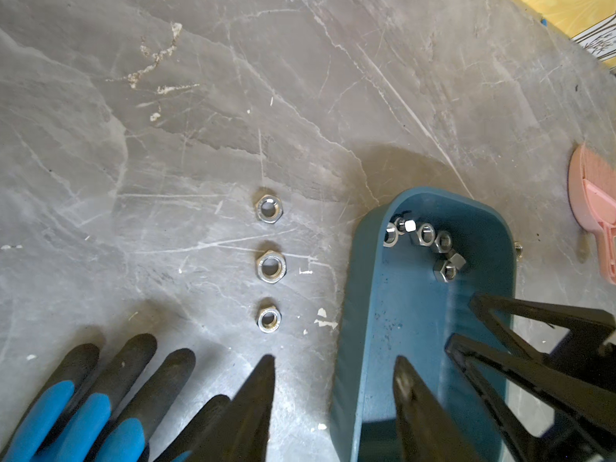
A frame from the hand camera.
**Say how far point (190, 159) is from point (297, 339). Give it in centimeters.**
16.6 cm

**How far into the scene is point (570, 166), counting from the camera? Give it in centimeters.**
38.3 cm

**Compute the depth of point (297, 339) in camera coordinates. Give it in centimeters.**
23.3 cm

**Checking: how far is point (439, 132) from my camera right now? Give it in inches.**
11.6 in

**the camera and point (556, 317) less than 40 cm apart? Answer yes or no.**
Yes

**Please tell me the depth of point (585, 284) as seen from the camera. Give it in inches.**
15.5 in

